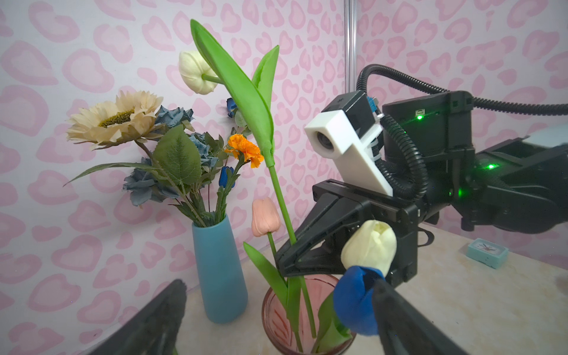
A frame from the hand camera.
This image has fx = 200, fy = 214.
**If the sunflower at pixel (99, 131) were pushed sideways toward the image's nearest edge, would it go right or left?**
left

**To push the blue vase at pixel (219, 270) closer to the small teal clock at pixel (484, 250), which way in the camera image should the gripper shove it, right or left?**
right

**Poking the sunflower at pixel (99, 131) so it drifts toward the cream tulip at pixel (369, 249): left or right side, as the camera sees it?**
left

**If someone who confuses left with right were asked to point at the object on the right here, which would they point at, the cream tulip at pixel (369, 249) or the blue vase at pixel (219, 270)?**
the blue vase

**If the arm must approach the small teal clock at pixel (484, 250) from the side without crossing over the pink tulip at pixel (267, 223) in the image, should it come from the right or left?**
right

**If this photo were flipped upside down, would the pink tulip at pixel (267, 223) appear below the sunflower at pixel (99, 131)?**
no

